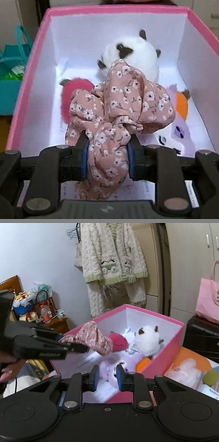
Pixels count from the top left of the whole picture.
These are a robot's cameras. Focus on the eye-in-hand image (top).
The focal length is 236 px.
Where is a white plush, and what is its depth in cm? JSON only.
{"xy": [134, 57], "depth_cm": 29.6}
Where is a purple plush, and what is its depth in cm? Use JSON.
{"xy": [178, 129], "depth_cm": 23.2}
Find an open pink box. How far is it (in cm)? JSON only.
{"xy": [119, 9], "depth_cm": 31.0}
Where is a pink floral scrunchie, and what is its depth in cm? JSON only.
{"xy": [122, 104], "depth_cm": 13.8}
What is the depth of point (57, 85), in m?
0.340
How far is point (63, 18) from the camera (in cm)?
31.1
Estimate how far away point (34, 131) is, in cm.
19.9
